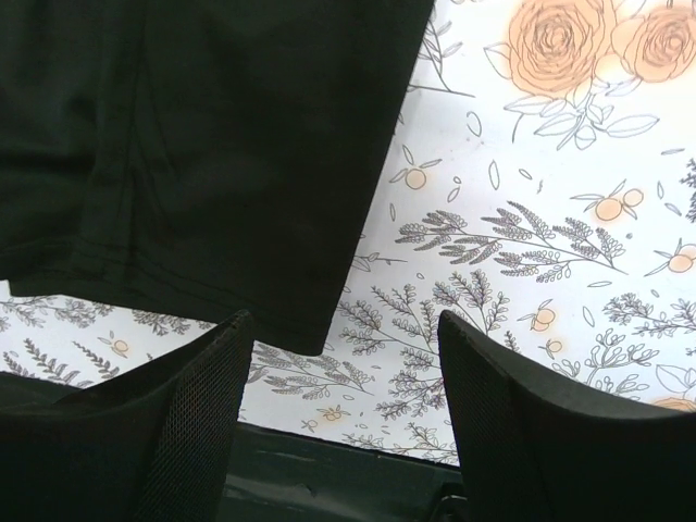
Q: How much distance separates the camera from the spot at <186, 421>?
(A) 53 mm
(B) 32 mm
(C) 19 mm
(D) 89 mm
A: (D) 89 mm
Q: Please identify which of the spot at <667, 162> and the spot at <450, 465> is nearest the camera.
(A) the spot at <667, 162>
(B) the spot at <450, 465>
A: (A) the spot at <667, 162>
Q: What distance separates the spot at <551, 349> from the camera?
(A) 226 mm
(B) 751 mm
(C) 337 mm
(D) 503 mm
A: (A) 226 mm
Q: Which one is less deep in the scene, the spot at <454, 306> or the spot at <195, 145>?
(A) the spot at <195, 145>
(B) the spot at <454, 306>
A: (A) the spot at <195, 145>
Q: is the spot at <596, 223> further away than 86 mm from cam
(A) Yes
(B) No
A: (A) Yes
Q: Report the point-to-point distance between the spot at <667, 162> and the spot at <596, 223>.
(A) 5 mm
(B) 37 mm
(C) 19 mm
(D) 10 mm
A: (B) 37 mm
